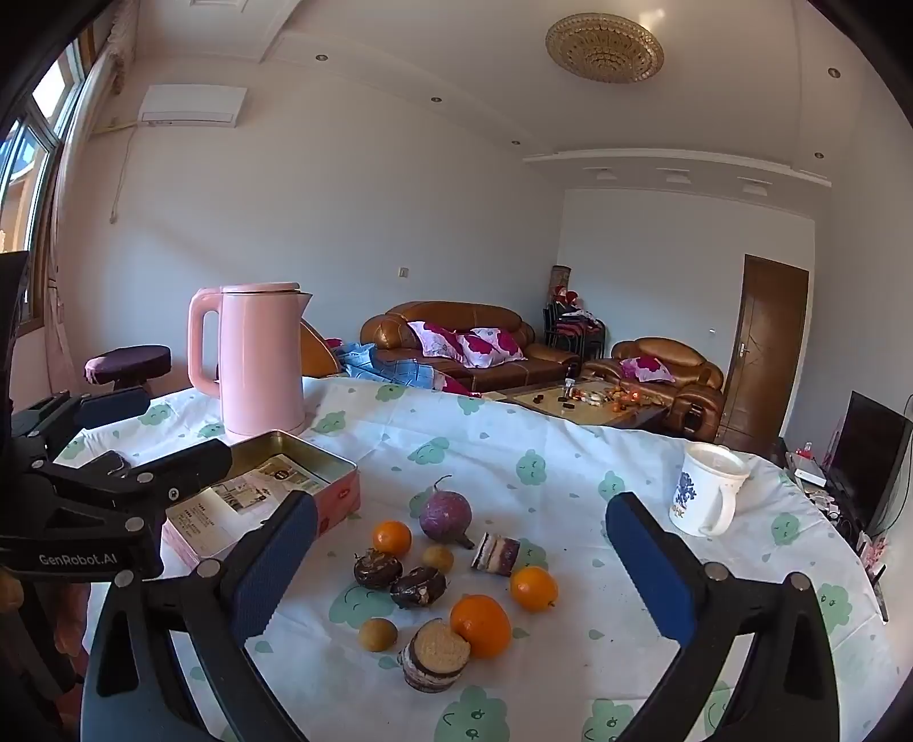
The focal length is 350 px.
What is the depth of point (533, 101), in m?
2.309
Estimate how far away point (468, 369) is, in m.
2.608
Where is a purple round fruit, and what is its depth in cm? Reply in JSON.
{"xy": [445, 514], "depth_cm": 30.5}
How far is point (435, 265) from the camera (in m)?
3.239
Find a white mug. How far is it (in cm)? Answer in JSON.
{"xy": [708, 491], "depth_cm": 32.2}
